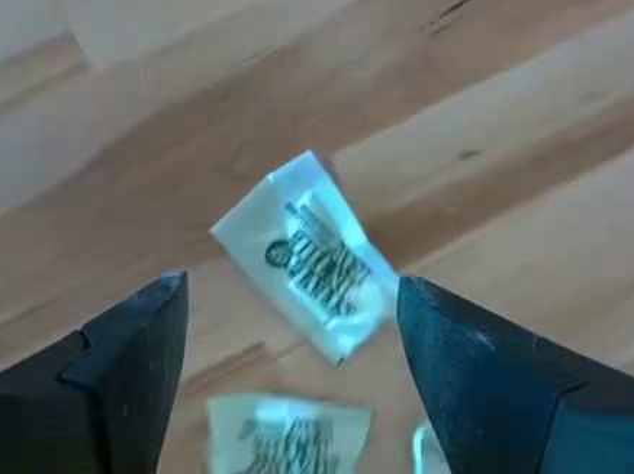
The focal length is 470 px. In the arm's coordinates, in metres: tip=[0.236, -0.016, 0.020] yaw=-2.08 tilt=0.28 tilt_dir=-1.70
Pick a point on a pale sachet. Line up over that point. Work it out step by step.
Pale sachet: pixel (290, 235)
Spot straight below the gripper: (267, 261)
Gap right in the picture ≈ 0.006 m
Gap up in the picture ≈ 0.008 m
Picture right, in the arm's axes = (cos(yaw), sin(yaw)) = (cos(-2.08), sin(-2.08)) = (-0.487, -0.873)
Picture up, in the arm's axes = (-sin(yaw), cos(yaw)) = (0.873, -0.487)
Move = gap right × picture right + gap up × picture up = 0.006 × (-0.487, -0.873) + 0.008 × (0.873, -0.487) = (0.004, -0.009) m
Goal = tip + move = (0.236, -0.016) + (0.004, -0.009) = (0.240, -0.025) m
Distance to move = √(0.004² + (-0.009)²) = 0.010 m
Lined up before moving (within 0.02 m)? 0.010 < 0.02, so yes
